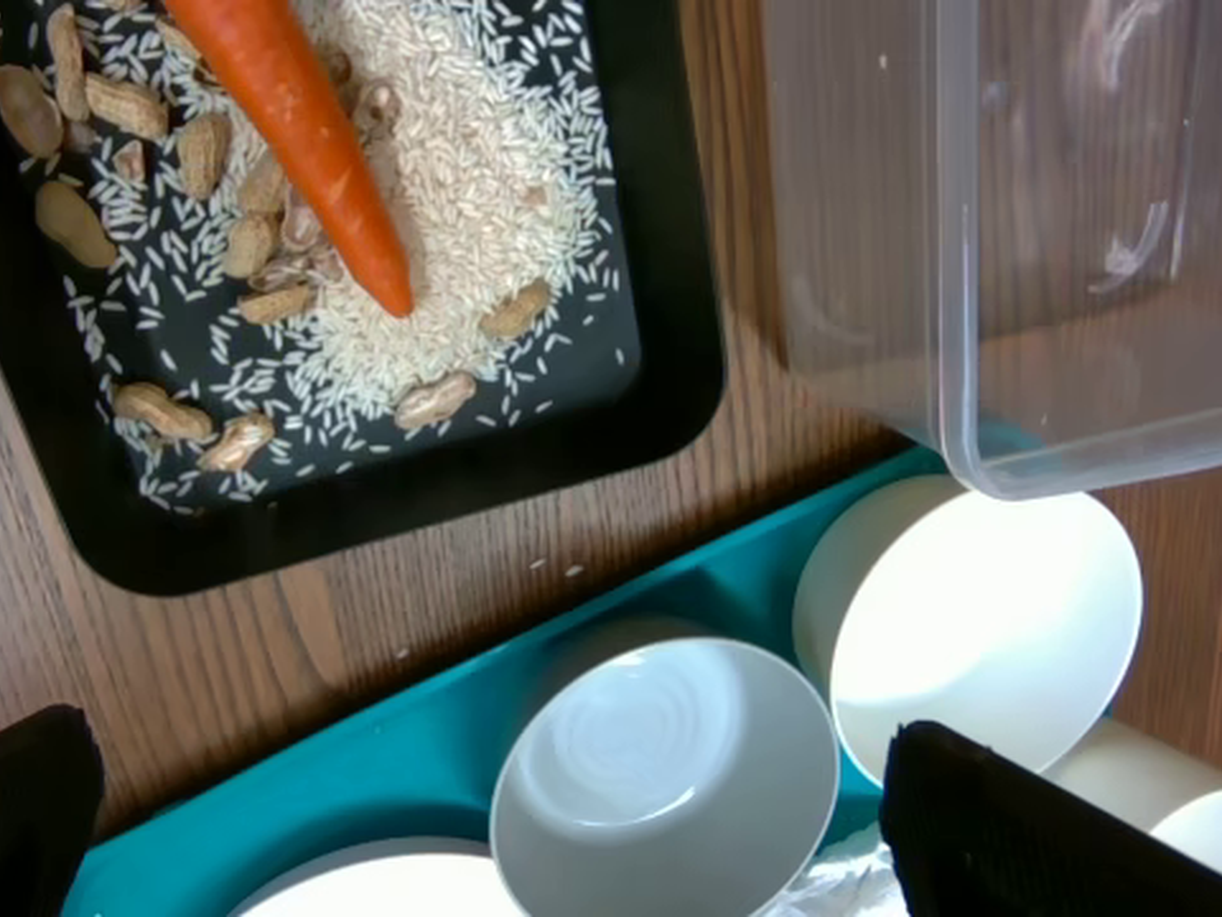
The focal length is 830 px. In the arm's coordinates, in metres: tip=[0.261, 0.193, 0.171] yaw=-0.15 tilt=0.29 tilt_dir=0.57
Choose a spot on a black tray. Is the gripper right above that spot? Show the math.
Black tray: pixel (166, 556)
Going straight down, the gripper lands at: (371, 421)
Gap right in the image ≈ -0.062 m
Gap up in the image ≈ -0.034 m
Image right, in the arm's axes = (cos(yaw), sin(yaw)) = (cos(-0.15), sin(-0.15)) = (0.989, -0.149)
Image up, in the arm's axes = (-sin(yaw), cos(yaw)) = (0.149, 0.989)
Move = gap right * image right + gap up * image up = -0.062 * (0.989, -0.149) + (-0.034) * (0.149, 0.989) = (-0.066, -0.024) m
Target = tip + move = (0.261, 0.193) + (-0.066, -0.024) = (0.195, 0.169) m
Distance to move = sqrt((-0.066)^2 + (-0.024)^2) = 0.070 m
Lined up (within 0.02 m)? 0.070 >= 0.02, so no
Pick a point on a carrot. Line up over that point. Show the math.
Carrot: pixel (250, 52)
Going straight down, the gripper lands at: (371, 421)
Gap right in the image ≈ -0.028 m
Gap up in the image ≈ 0.100 m
Image right, in the arm's axes = (cos(yaw), sin(yaw)) = (cos(-0.15), sin(-0.15)) = (0.989, -0.149)
Image up, in the arm's axes = (-sin(yaw), cos(yaw)) = (0.149, 0.989)
Move = gap right * image right + gap up * image up = -0.028 * (0.989, -0.149) + 0.100 * (0.149, 0.989) = (-0.013, 0.103) m
Target = tip + move = (0.261, 0.193) + (-0.013, 0.103) = (0.248, 0.296) m
Distance to move = sqrt((-0.013)^2 + 0.103^2) = 0.104 m
Lined up before moving (within 0.02 m)? 0.104 >= 0.02, so no
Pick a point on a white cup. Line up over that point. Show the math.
White cup: pixel (1218, 818)
Going straight down, the gripper lands at: (371, 421)
Gap right in the image ≈ 0.260 m
Gap up in the image ≈ -0.121 m
Image right, in the arm's axes = (cos(yaw), sin(yaw)) = (cos(-0.15), sin(-0.15)) = (0.989, -0.149)
Image up, in the arm's axes = (-sin(yaw), cos(yaw)) = (0.149, 0.989)
Move = gap right * image right + gap up * image up = 0.260 * (0.989, -0.149) + (-0.121) * (0.149, 0.989) = (0.239, -0.158) m
Target = tip + move = (0.261, 0.193) + (0.239, -0.158) = (0.500, 0.035) m
Distance to move = sqrt(0.239^2 + (-0.158)^2) = 0.287 m
Lined up before moving (within 0.02 m)? 0.287 >= 0.02, so no
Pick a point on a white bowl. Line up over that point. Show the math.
White bowl: pixel (968, 594)
Going straight down, the gripper lands at: (371, 421)
Gap right in the image ≈ 0.227 m
Gap up in the image ≈ -0.076 m
Image right, in the arm's axes = (cos(yaw), sin(yaw)) = (cos(-0.15), sin(-0.15)) = (0.989, -0.149)
Image up, in the arm's axes = (-sin(yaw), cos(yaw)) = (0.149, 0.989)
Move = gap right * image right + gap up * image up = 0.227 * (0.989, -0.149) + (-0.076) * (0.149, 0.989) = (0.213, -0.109) m
Target = tip + move = (0.261, 0.193) + (0.213, -0.109) = (0.474, 0.084) m
Distance to move = sqrt(0.213^2 + (-0.109)^2) = 0.239 m
Lined up before moving (within 0.02 m)? 0.239 >= 0.02, so no
